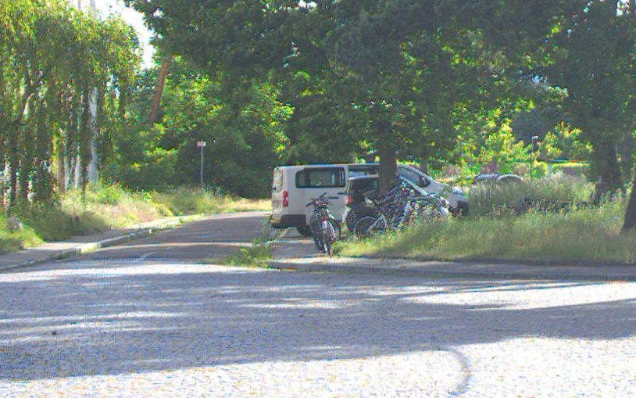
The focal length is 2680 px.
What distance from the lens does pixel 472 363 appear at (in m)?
21.2

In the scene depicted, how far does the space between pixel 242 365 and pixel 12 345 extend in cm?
435

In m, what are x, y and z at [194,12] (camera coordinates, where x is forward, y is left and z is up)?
(60.79, 2.80, 4.20)

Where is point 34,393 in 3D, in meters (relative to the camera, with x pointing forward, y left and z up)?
(18.77, 1.98, -1.35)

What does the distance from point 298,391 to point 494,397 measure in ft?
4.58

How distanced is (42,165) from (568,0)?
30781 mm

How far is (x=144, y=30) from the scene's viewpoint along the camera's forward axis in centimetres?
7161

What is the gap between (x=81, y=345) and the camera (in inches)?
954

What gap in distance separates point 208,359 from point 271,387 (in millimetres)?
2764

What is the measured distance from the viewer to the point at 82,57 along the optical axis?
71.3 m

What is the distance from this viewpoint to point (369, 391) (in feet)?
60.0

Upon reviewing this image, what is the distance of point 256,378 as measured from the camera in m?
19.8

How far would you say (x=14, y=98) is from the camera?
71465mm

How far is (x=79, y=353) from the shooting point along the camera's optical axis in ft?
76.0

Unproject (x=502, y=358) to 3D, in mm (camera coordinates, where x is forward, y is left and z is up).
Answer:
(21606, -1493, -1280)

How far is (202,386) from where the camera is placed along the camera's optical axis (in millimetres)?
19323
